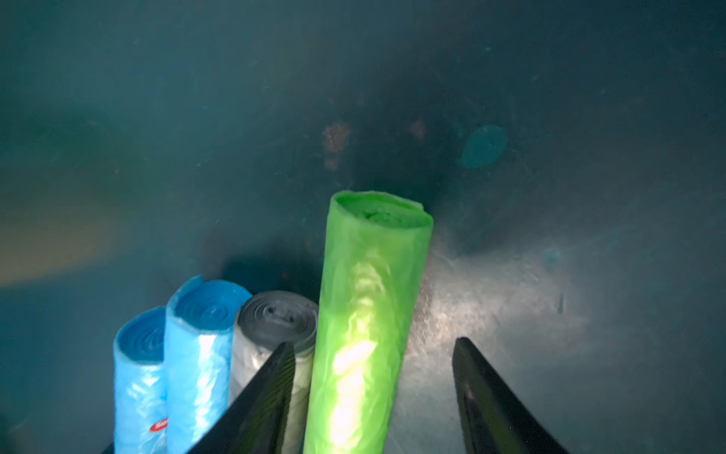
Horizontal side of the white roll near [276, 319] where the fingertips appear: right
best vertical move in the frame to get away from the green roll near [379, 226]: down
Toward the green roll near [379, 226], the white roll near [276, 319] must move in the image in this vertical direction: up.
